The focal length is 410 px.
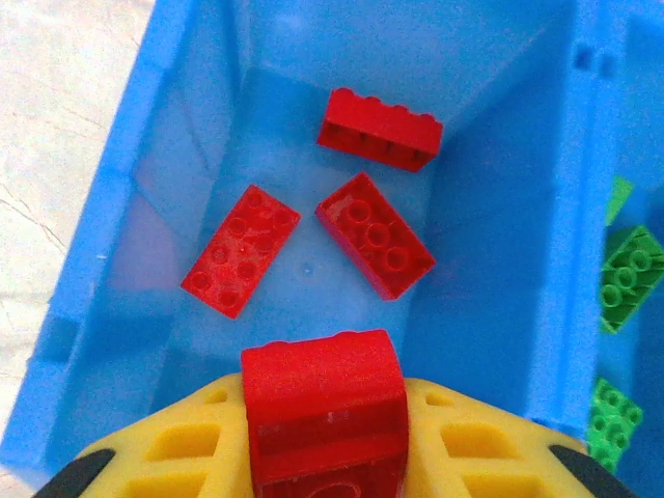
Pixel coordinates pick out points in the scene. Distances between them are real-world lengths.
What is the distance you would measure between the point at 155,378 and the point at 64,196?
109 mm

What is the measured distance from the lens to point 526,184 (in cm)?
15.5

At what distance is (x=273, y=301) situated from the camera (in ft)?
0.737

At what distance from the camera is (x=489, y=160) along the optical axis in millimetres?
188

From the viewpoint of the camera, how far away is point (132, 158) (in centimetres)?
11.7

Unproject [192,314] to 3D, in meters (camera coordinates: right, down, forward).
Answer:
(-0.071, 0.034, 0.216)

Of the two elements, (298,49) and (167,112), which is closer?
(167,112)

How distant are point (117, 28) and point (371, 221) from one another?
0.607 ft

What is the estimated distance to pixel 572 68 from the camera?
148mm

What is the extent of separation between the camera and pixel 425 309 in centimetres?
21.5

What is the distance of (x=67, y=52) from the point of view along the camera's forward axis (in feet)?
0.744

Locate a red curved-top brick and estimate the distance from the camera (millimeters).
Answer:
[324,410], 74 millimeters

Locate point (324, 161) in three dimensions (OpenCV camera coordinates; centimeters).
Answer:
(-0.1, -5.3, 24.1)

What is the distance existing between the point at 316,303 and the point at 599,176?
0.473 ft

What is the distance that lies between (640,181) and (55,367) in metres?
0.327

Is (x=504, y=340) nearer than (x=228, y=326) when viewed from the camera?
Yes

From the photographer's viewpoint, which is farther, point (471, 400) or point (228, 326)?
point (228, 326)

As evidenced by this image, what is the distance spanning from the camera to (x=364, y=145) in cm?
23.2
